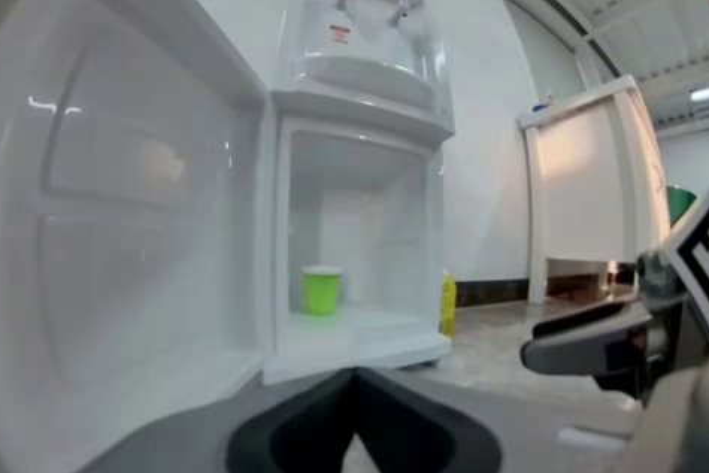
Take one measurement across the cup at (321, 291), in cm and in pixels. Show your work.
Actual size ≈ 6.3 cm
Edges: (303, 291), (341, 291)
Apparent size = 341 - 303 = 38 px
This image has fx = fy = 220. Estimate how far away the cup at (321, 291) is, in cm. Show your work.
Depth = focal length × actual size / apparent size = 220 × 6.3 / 38 = 36.5 cm
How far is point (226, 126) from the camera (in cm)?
21.0
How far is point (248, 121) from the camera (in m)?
0.23
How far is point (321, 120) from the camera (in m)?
0.30
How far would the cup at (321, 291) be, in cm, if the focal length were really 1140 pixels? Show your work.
Depth = focal length × actual size / apparent size = 1140 × 6.3 / 38 = 189.0 cm
